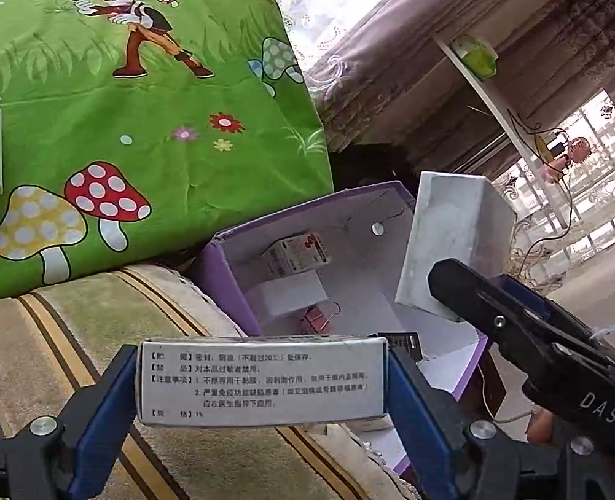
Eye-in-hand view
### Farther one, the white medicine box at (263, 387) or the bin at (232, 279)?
The bin

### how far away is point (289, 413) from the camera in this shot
Roughly 9.7 cm

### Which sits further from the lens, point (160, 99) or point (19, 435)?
Point (160, 99)

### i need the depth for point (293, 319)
Roughly 37.6 cm

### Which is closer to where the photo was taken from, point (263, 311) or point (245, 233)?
Point (245, 233)

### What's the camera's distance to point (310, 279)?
Roughly 40.5 cm

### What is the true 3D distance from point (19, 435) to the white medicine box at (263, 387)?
Roughly 6.4 cm

